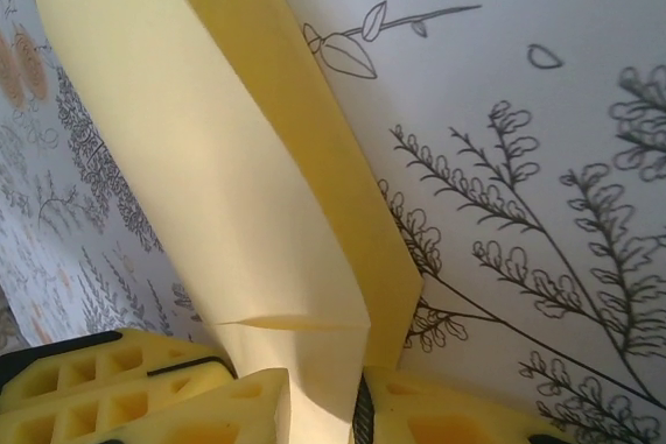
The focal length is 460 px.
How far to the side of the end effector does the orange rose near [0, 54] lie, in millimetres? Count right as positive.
-147

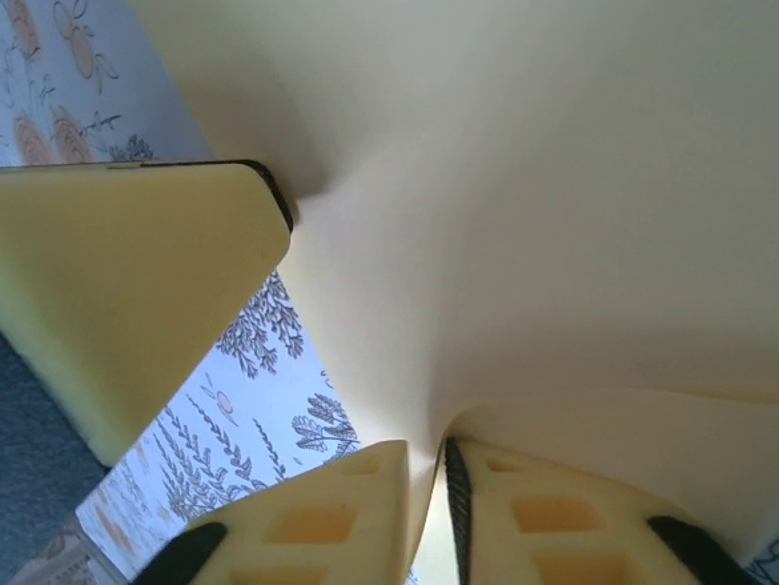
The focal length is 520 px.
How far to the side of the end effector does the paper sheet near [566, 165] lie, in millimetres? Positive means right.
15

